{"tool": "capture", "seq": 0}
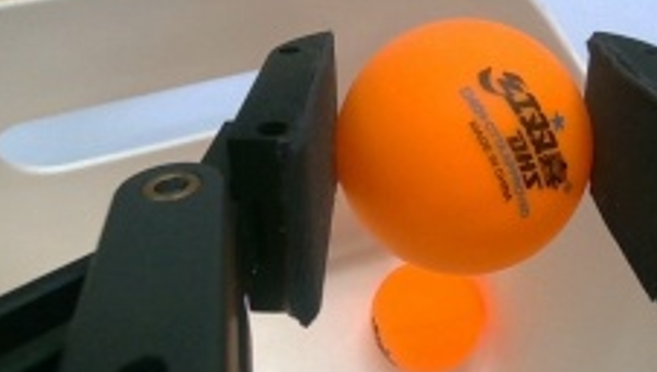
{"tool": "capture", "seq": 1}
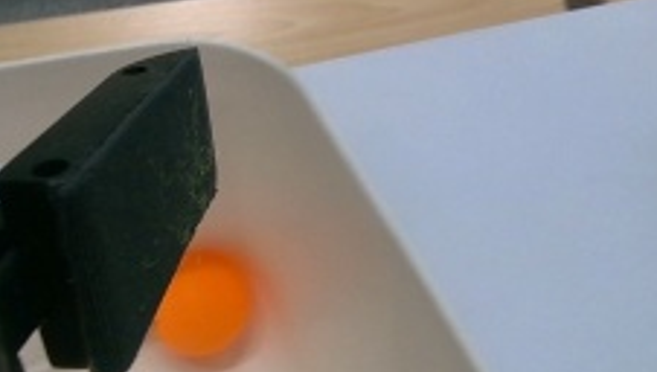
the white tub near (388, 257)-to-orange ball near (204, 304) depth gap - 11.1 centimetres
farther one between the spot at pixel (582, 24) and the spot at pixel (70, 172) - the spot at pixel (582, 24)
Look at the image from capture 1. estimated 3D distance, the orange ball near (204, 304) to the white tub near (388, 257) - 13.3 centimetres
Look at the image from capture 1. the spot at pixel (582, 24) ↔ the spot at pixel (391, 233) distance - 38.6 centimetres
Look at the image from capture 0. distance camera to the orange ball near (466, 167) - 9.6 centimetres
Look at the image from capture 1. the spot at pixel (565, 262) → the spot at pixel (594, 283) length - 1.9 centimetres
